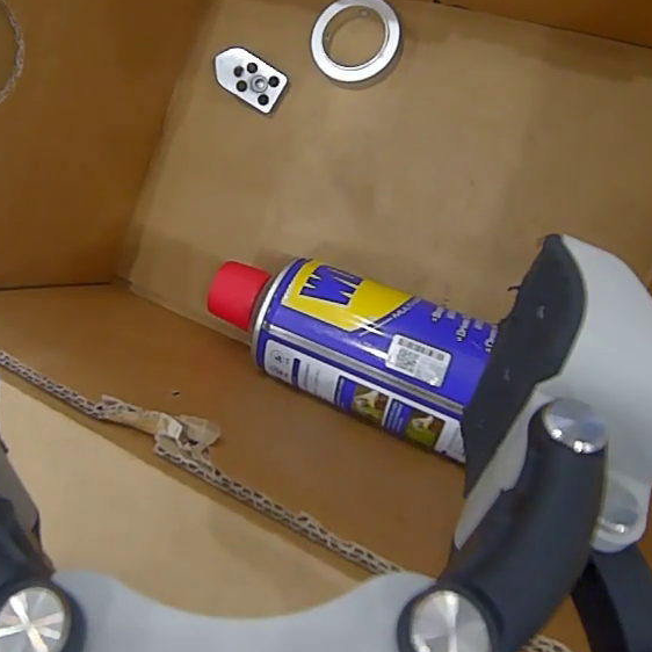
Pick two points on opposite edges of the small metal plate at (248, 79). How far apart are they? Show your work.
True span ≈ 4.4 cm
Edge pixels: (215, 56), (278, 97)
Apparent span = √((278 - 215)² + (97 - 56)²) = 75 px
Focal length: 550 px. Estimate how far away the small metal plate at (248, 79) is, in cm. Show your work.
Depth = focal length × true span / apparent span = 550 × 4.4 / 75 = 32.3 cm
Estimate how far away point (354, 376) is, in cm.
24.4
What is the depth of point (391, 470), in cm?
22.0
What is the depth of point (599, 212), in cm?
27.2
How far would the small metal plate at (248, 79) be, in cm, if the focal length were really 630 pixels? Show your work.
Depth = focal length × true span / apparent span = 630 × 4.4 / 75 = 37.0 cm
